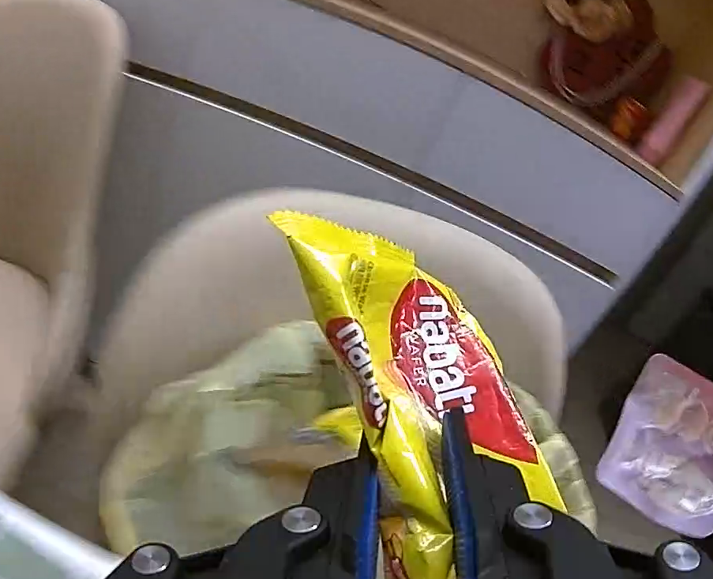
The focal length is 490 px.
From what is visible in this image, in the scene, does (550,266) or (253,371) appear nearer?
(253,371)

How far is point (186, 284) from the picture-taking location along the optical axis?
0.277 meters

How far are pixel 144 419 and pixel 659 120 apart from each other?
90.5cm

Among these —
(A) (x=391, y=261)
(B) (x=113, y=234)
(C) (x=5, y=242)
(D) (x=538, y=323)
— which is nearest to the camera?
(A) (x=391, y=261)

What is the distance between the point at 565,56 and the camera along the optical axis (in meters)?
0.829

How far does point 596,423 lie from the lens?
67.97 inches

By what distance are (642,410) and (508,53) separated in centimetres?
87.5

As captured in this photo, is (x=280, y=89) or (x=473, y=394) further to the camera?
(x=280, y=89)

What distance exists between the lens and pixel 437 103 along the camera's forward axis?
683 millimetres

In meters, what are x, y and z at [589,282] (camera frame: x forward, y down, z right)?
(0.803, -0.016, 0.418)

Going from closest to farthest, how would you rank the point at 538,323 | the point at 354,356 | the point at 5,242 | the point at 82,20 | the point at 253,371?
1. the point at 354,356
2. the point at 253,371
3. the point at 538,323
4. the point at 82,20
5. the point at 5,242

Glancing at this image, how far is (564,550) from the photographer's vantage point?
0.062m

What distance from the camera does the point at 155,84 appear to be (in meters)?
0.718

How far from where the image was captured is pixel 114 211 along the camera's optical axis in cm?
86.5

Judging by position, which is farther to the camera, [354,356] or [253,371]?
[253,371]

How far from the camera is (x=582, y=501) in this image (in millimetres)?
230

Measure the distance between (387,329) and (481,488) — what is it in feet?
0.148

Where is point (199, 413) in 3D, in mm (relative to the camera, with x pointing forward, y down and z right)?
(234, 62, -82)

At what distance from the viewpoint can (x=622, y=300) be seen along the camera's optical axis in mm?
2417

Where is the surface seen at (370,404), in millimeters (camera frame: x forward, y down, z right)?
(96, 23, 3)

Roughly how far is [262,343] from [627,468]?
0.697 ft

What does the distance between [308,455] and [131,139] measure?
30.21 inches

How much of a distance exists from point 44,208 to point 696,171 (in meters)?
1.065
